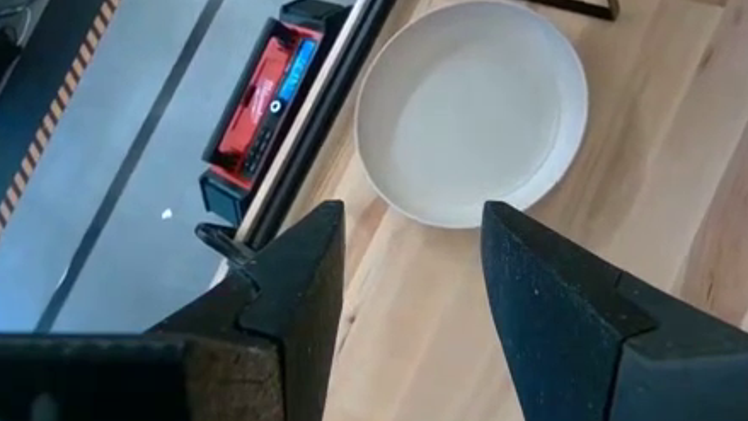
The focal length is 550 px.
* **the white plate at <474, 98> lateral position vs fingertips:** right: 0.081 m
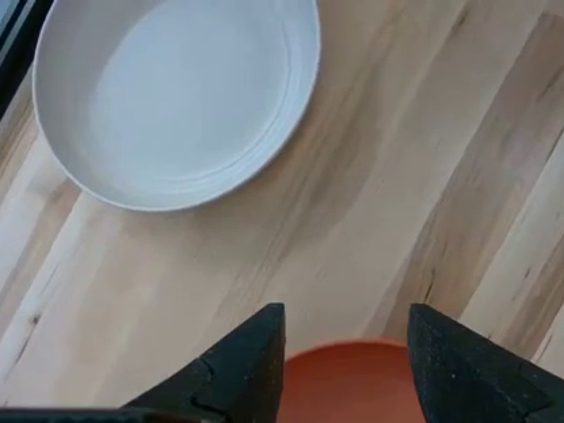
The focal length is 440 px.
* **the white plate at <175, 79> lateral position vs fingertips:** left: 0.107 m
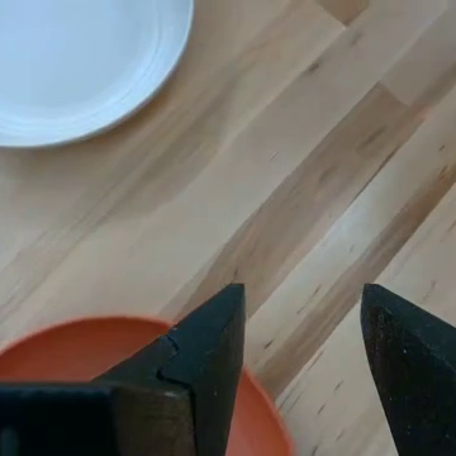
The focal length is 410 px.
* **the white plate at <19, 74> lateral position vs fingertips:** left: 0.178 m
